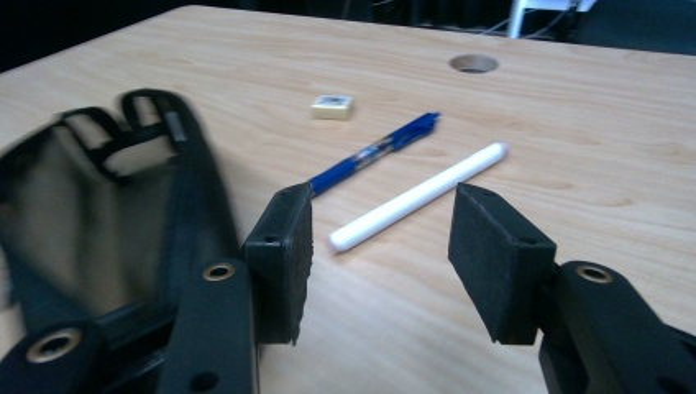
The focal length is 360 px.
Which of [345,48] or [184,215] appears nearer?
[184,215]

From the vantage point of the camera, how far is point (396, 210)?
8.46 inches

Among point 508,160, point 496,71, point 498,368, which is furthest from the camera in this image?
point 496,71

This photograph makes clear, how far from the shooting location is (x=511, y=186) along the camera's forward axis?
23.5 centimetres

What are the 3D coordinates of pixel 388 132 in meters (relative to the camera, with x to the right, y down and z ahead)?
(0.033, -0.053, 0.294)

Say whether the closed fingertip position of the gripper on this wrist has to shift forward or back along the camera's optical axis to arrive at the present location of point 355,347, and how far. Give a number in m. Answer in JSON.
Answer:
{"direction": "forward", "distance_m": 0.053}

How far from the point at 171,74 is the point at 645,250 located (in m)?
0.47

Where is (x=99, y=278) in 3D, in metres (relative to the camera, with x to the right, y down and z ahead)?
(-0.143, 0.047, 0.204)

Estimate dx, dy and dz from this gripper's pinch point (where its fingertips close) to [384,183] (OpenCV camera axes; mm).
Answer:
(17, -16, 135)

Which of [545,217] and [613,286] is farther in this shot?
[545,217]

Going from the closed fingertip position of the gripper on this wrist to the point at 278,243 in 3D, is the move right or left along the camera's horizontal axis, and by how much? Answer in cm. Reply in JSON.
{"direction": "left", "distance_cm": 2.2}

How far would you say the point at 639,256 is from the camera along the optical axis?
18.8cm

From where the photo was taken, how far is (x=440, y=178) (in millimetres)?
231

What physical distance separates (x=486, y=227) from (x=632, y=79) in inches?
13.91

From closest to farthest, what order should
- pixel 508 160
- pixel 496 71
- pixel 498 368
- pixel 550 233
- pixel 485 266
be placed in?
pixel 485 266
pixel 498 368
pixel 550 233
pixel 508 160
pixel 496 71

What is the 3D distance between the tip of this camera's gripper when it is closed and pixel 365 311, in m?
0.08

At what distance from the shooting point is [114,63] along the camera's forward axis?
466mm

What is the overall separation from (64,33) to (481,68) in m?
0.70

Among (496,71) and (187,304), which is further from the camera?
(496,71)

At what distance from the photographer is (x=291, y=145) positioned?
0.953 ft

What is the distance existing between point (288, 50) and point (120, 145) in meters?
0.25

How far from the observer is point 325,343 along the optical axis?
0.17m

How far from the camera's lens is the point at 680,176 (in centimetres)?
22.9

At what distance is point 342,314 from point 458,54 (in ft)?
1.08

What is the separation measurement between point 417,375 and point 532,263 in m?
0.11

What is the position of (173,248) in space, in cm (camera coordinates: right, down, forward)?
(-5.9, 1.8, 12.1)

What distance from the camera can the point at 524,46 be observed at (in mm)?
397
